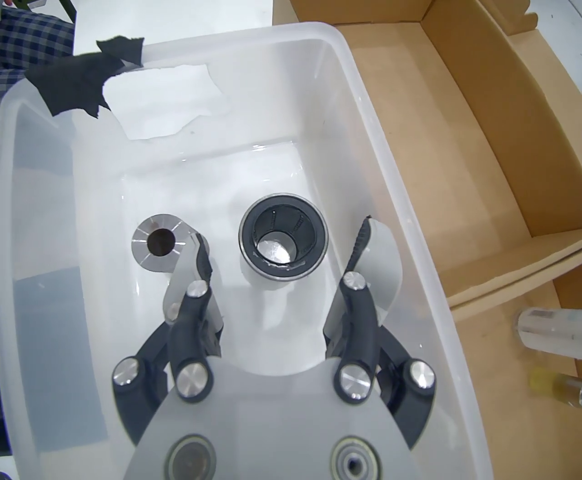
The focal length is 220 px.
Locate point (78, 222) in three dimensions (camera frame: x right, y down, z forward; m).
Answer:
(-0.177, -0.009, 0.185)

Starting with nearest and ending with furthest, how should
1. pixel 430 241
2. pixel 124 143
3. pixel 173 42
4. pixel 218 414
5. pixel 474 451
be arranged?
pixel 218 414, pixel 474 451, pixel 173 42, pixel 124 143, pixel 430 241

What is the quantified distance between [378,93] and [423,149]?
78 millimetres

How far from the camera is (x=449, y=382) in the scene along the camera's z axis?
9.0 cm

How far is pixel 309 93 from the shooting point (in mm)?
162

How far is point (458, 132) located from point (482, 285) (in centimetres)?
18.9

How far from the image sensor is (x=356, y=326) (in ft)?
0.24

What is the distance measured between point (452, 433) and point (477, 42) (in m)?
0.35

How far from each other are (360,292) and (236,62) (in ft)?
0.48

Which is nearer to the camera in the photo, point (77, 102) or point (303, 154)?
point (77, 102)

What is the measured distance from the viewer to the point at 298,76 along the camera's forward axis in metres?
0.15

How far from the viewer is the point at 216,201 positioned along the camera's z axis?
19.9 cm

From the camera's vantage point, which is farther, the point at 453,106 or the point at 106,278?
the point at 453,106

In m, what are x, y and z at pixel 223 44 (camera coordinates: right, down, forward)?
(-0.032, -0.106, 0.118)

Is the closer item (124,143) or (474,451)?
(474,451)

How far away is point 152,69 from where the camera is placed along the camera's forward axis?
120mm

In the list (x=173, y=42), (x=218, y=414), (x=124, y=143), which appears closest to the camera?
(x=218, y=414)

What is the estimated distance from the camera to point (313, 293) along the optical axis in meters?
0.19

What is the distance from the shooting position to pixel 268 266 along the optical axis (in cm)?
12.0

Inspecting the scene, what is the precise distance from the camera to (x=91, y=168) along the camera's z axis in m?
0.18

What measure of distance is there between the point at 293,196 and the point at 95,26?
34.2 cm

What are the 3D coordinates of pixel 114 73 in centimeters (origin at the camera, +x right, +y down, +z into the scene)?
(-9.4, -9.0, 11.6)

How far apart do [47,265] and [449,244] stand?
1.154 ft
